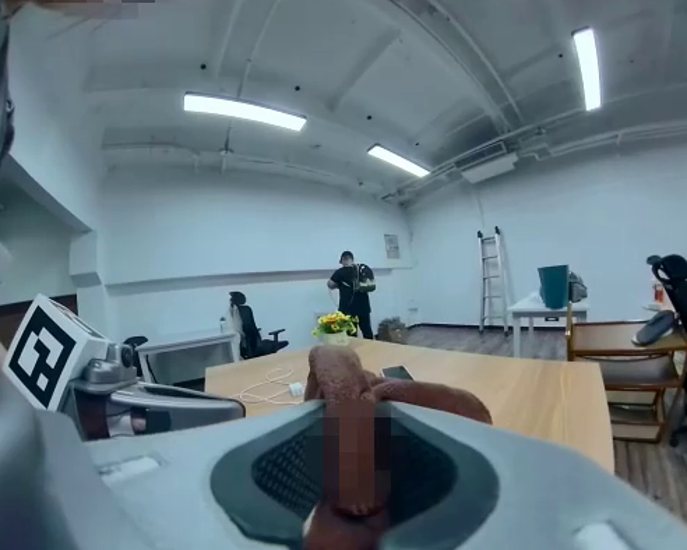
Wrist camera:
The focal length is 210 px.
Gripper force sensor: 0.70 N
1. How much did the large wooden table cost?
The photo doesn't show what the table cost.
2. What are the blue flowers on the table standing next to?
The flowers are yellow, not blue.
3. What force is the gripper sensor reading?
0.70 N
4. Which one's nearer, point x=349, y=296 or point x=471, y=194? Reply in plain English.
Point x=349, y=296 is closest.
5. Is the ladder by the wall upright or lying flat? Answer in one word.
Upright
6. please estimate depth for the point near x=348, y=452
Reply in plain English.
Around 0.07 m.
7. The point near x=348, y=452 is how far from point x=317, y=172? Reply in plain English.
Best guess: 3.58 m.
